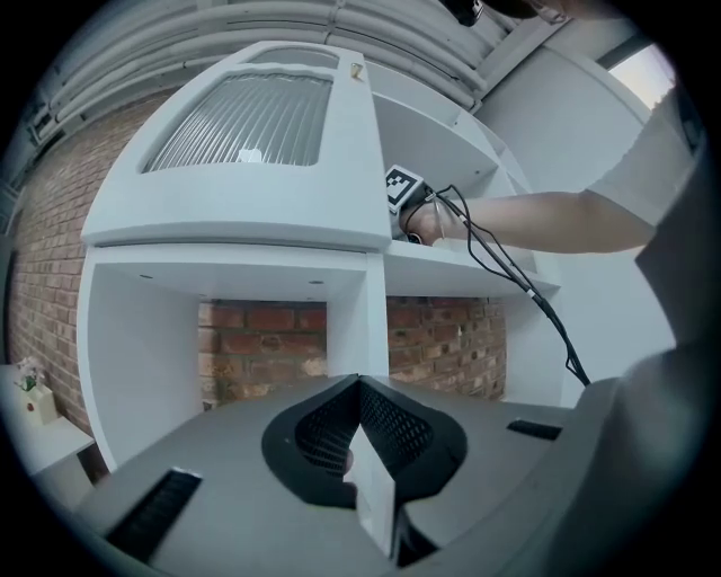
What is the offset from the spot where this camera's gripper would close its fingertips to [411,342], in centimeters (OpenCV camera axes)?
(14.9, 11.2, 39.2)

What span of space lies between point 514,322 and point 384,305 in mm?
740

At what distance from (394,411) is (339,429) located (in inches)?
1.41

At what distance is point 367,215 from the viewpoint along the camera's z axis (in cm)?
12.1

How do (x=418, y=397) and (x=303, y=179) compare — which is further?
(x=303, y=179)

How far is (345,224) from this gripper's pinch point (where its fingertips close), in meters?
0.100

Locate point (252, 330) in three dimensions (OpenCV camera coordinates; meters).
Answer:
(-0.258, 0.101, 0.362)

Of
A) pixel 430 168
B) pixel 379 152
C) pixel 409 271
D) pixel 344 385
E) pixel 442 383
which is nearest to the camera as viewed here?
pixel 344 385

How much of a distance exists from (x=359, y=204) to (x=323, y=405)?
129mm

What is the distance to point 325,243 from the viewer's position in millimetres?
123

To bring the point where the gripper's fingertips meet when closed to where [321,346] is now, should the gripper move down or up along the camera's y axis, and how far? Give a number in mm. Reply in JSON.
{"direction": "down", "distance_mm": 92}

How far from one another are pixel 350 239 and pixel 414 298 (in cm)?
44.9

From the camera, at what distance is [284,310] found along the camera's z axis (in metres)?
0.394

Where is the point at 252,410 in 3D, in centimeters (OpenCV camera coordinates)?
(-4.7, 5.4, 5.8)

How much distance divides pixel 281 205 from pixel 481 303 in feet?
2.681

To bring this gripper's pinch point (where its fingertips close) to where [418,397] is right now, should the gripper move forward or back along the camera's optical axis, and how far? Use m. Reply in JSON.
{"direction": "back", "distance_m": 0.035}

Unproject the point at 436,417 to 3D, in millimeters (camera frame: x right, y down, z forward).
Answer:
(30, 51, 54)

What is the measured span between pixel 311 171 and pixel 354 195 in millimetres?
39

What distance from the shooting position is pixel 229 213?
0.090 m

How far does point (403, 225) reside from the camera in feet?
0.781

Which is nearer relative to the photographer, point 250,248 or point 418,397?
point 418,397

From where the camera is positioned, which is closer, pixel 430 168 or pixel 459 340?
pixel 430 168

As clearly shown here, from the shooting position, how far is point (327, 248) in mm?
127

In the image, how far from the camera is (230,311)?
35.0 centimetres

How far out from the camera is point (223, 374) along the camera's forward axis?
0.318 meters

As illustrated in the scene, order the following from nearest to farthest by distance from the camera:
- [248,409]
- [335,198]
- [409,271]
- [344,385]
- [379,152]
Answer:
[248,409], [344,385], [335,198], [379,152], [409,271]

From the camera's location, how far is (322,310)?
0.424 meters
